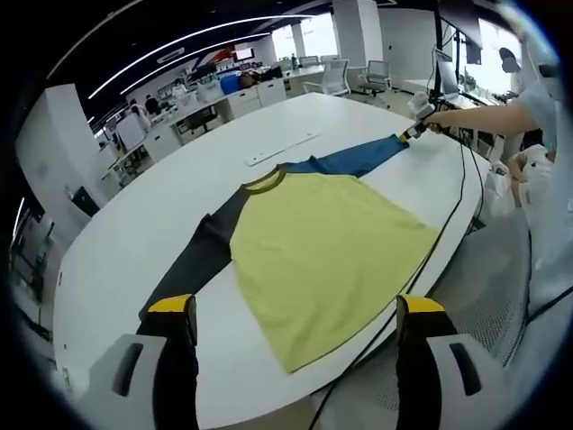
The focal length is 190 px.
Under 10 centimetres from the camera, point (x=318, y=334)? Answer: No
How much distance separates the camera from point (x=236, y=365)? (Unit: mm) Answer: 225 millimetres
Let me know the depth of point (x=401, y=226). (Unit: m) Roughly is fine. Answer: 0.33 metres
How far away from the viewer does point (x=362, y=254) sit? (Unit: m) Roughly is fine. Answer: 0.31 metres
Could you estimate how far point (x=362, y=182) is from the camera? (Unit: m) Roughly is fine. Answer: 0.43 metres
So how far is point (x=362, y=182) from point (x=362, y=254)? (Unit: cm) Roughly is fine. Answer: 20 centimetres
